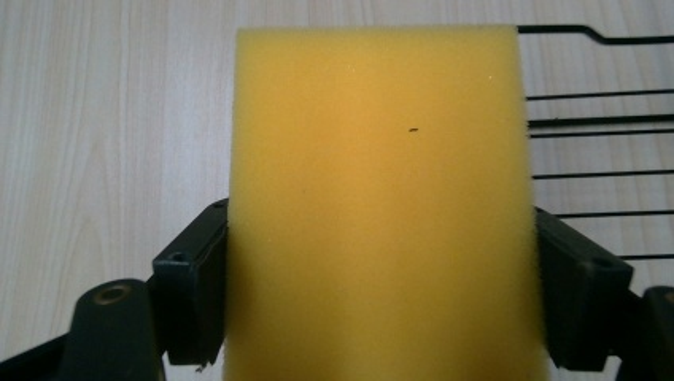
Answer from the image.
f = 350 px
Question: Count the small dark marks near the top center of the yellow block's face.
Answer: One mark

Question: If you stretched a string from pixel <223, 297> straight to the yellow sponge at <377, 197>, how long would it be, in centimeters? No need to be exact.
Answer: 4 cm or so.

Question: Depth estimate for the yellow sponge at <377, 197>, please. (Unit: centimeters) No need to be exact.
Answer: Roughly 8 cm.

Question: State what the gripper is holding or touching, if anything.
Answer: The gripper is holding a yellow sponge between its two black fingers.

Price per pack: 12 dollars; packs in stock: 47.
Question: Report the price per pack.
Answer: The price per pack is 12 dollars.

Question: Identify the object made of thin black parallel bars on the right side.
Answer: A black wire rack

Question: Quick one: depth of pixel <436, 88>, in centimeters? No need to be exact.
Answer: About 8 cm from the camera.

